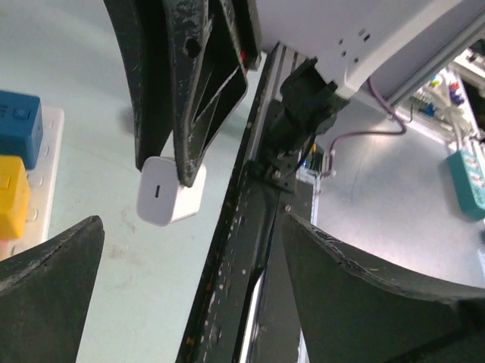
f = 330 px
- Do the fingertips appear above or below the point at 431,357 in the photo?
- In the photo, the fingertips are above the point at 431,357.
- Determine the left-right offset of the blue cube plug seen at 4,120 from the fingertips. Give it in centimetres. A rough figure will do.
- It comes to 19 cm to the left.
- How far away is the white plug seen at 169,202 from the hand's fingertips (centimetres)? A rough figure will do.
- I estimate 5 cm.
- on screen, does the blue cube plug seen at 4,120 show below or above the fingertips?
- In the camera image, the blue cube plug seen at 4,120 is above the fingertips.
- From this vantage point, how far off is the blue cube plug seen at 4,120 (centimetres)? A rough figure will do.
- The blue cube plug seen at 4,120 sits about 32 cm away.
